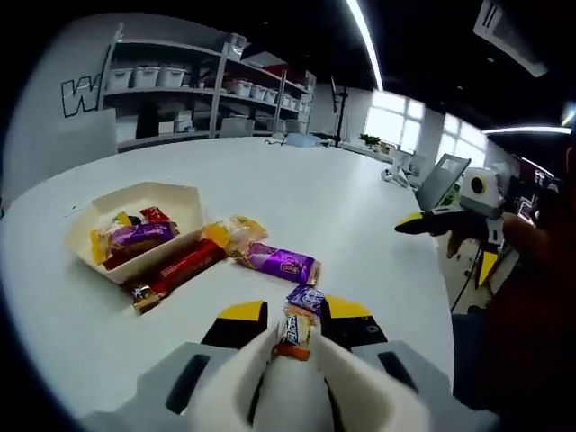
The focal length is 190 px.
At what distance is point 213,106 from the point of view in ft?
6.35

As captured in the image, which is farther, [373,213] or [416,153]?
[416,153]

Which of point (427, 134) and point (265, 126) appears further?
point (427, 134)

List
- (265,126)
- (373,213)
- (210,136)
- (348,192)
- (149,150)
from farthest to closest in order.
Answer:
(265,126) → (210,136) → (149,150) → (348,192) → (373,213)

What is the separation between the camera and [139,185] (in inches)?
9.28

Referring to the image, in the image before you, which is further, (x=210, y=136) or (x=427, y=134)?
(x=427, y=134)

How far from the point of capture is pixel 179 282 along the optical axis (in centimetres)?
14.3

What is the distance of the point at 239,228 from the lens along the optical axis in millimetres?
215

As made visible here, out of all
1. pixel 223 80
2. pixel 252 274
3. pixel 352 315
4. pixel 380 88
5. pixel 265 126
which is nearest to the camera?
pixel 352 315

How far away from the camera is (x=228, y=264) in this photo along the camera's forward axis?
0.606 ft

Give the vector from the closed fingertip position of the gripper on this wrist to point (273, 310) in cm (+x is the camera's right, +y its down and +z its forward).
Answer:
(-1.4, 2.8, 2.2)

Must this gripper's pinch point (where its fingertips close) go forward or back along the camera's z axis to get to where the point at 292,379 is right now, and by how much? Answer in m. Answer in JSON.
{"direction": "back", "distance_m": 0.031}

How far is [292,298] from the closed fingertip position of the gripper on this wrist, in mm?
34

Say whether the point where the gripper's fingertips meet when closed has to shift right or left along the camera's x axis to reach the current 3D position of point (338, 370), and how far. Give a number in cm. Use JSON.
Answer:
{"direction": "right", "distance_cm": 2.0}

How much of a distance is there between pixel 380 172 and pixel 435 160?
4.81m

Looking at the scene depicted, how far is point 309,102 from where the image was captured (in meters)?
4.05

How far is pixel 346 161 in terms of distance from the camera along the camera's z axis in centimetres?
98.4

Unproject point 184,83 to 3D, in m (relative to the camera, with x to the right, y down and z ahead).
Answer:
(-1.552, -1.932, 1.913)

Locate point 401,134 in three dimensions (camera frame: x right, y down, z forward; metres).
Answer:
(3.012, -2.265, 4.254)

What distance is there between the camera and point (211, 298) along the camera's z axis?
143 millimetres

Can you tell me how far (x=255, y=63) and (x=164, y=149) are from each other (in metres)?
2.45

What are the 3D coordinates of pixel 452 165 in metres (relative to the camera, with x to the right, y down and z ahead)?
(0.838, -0.271, 0.706)

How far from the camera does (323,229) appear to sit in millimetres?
279

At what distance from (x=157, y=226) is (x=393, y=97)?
590.3cm

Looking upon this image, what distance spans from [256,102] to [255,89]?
0.732 ft

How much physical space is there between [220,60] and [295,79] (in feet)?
8.26

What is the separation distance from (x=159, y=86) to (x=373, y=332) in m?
2.36
